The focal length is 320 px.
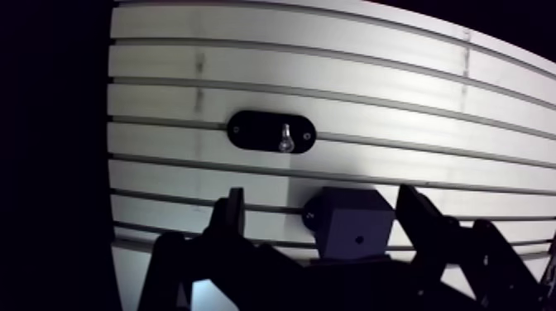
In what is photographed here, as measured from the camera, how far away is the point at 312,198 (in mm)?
397

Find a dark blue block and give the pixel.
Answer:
(352, 227)

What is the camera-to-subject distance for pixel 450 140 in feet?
1.241

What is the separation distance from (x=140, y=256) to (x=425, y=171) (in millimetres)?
410

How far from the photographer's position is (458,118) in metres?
0.375

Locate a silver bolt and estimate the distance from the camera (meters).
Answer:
(285,137), 0.351 meters

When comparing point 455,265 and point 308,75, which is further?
point 455,265

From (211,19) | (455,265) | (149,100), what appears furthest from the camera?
(455,265)

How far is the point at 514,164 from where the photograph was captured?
0.386 m

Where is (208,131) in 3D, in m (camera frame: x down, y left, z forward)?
(-0.033, 0.069, 0.377)

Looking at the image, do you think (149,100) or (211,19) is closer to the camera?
(211,19)

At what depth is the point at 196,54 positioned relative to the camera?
355 mm

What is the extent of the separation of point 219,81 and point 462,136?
13.07 inches

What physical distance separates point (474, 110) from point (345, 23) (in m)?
0.217

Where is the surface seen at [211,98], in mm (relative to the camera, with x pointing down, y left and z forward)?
(-72, 64, 367)

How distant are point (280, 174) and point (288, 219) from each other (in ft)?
0.202

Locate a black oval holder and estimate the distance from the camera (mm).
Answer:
(248, 131), 366 mm

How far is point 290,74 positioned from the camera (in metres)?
0.360

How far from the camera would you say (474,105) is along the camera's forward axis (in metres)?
0.366

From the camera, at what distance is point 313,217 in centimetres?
39.2
